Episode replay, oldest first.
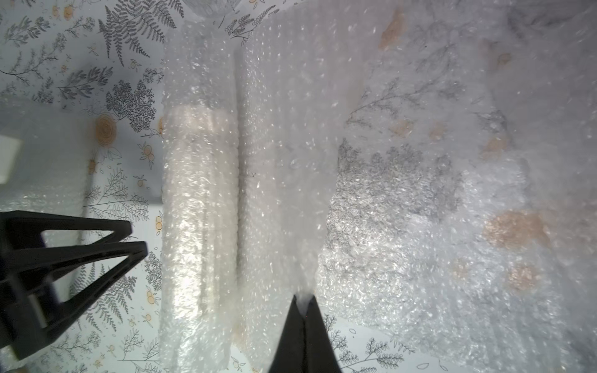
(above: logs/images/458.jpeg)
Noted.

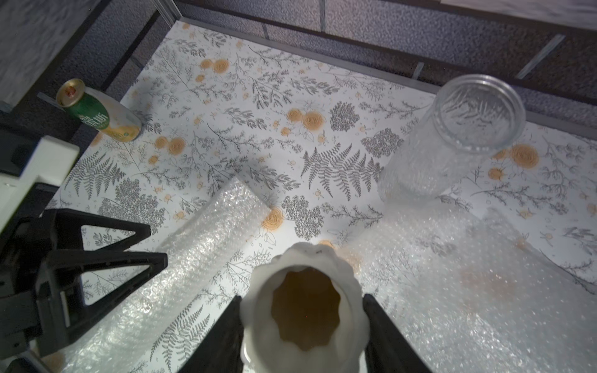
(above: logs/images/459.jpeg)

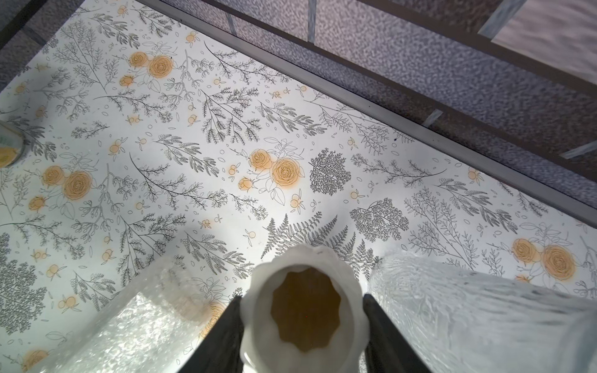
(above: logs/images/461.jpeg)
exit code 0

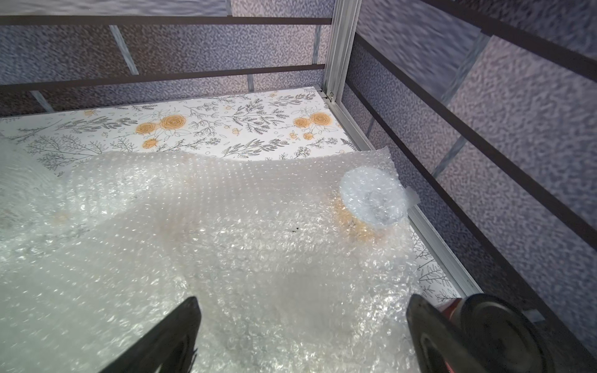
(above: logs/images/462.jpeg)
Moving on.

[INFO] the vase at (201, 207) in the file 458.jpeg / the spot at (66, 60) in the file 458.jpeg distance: 32.4 centimetres
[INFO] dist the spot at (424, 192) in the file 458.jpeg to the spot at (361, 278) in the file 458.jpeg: 9.7 centimetres
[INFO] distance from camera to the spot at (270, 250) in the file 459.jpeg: 35.9 centimetres
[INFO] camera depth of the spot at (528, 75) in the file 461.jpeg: 21.0 centimetres
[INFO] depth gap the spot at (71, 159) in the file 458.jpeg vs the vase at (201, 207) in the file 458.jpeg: 11.4 centimetres
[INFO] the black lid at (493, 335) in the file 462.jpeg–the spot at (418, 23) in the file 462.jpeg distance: 36.2 centimetres
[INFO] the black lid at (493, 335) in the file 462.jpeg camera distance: 13.6 centimetres
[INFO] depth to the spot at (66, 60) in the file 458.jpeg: 29.7 centimetres
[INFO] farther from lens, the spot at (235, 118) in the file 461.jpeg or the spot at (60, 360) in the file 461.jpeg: The spot at (235, 118) in the file 461.jpeg
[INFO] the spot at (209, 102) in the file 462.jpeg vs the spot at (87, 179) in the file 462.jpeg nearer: The spot at (87, 179) in the file 462.jpeg
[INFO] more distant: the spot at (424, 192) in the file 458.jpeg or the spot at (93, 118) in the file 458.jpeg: The spot at (93, 118) in the file 458.jpeg
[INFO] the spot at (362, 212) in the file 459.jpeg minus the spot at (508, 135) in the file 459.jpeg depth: 19.3 centimetres
